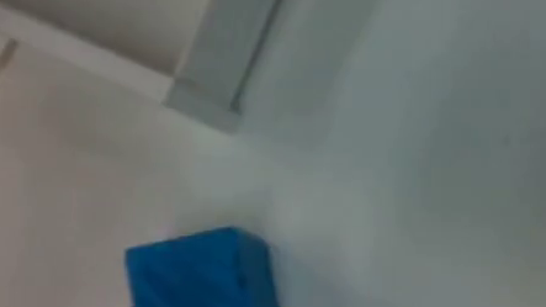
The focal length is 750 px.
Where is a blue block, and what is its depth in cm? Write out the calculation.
Location: (203, 292)
Edge pixels: (133, 304), (272, 280)
Apparent size = √((272 - 133)² + (304 - 280)²) = 141 px
Real size ≈ 6.4 cm
Distance = focal length · real size / apparent size = 750 · 6.4 / 141 = 34.0 cm
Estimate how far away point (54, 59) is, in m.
0.403
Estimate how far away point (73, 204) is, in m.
0.383
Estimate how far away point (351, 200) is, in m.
0.365
